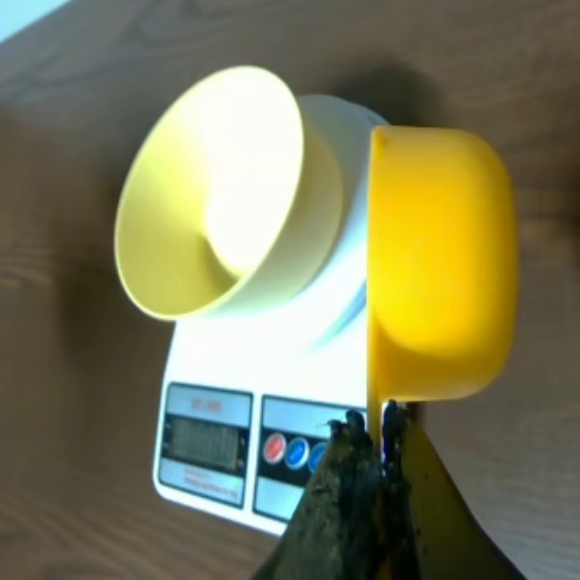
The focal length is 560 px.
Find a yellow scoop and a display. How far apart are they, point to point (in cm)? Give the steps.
Yellow scoop: pixel (441, 241), depth ≈ 10.2 cm
Display: pixel (203, 441), depth ≈ 29.1 cm
Offset in the image plane ≈ 13.6 cm
Depth offset = 29.1 - 10.2 = 18.9 cm
Total distance = sqrt(offset in the image plane^2 + depth offset^2) = sqrt(13.6^2 + 18.9^2) = 23.3 cm
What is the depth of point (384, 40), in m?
0.333
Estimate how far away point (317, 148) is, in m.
0.235
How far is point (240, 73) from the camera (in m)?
0.253
